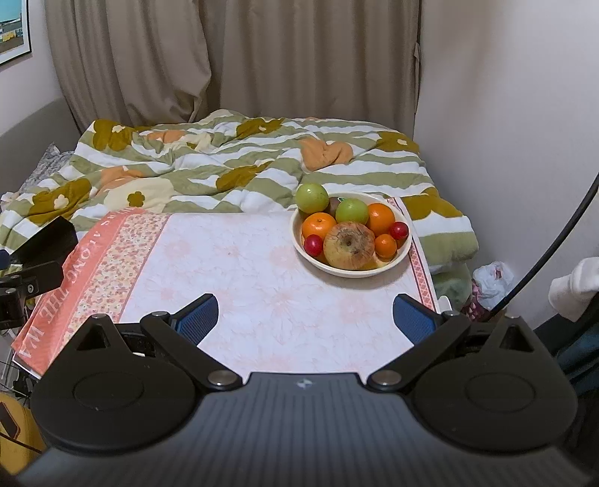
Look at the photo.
The width across the large brownish apple works out to 7.1 cm.
The distance from the camera to the cream bowl is 39.7 cm.
distance from the cream bowl located at (399, 256) to the pale floral cloth located at (240, 274) is roughly 24.2 cm
Of the striped flowered duvet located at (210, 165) and the large brownish apple, the more remote from the camera is the striped flowered duvet.
